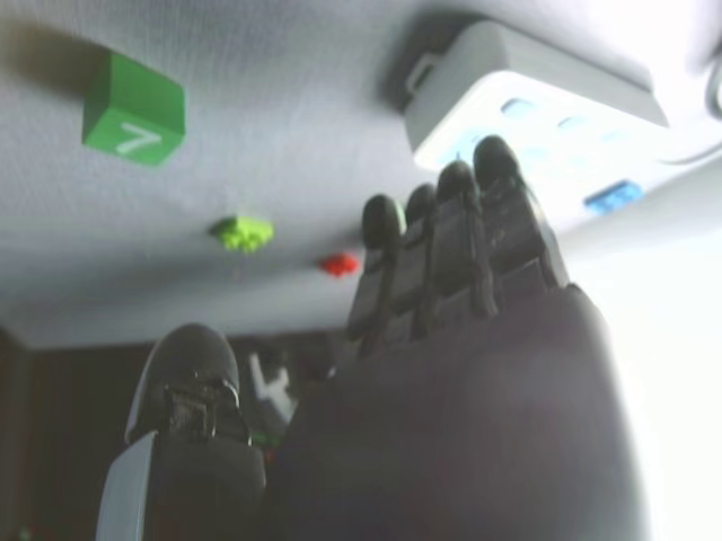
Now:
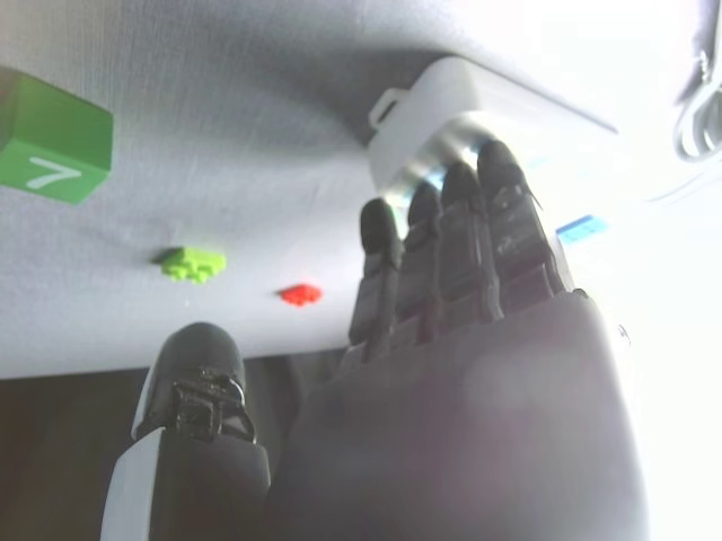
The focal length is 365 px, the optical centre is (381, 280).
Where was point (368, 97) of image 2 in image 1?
[405, 62]
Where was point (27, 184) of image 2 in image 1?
[116, 148]
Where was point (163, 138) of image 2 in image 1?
[223, 108]
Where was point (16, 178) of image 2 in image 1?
[107, 143]
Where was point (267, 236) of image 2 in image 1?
[310, 205]
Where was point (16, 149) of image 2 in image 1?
[110, 116]
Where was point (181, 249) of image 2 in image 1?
[234, 217]
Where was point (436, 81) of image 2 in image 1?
[468, 47]
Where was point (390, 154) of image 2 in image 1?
[427, 116]
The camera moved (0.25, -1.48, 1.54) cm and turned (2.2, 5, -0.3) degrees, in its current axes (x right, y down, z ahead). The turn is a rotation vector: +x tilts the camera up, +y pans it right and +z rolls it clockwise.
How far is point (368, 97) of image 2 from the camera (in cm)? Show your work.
In image 1: (405, 62)
Lens distortion: small
With the camera's turn undone = (405, 62) rotated by (-2.2, -5, 0.3) degrees = (374, 81)
Shift in y = 81 - 97 = -16 px
Pixels from centre = 81 - 280 = -199 px
Depth = (focal length * move down - pixels from centre * move ahead) / shift = (365 * (-1.48) - (-199) * 1.54) / (-16) = (-540.2 - (-306.46)) / (-16) = -233.74 / (-16) = 14.6 cm
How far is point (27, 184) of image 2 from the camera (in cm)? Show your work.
In image 1: (116, 148)
Lens distortion: too large to triangulate
Depth by eye: about 11.7 cm
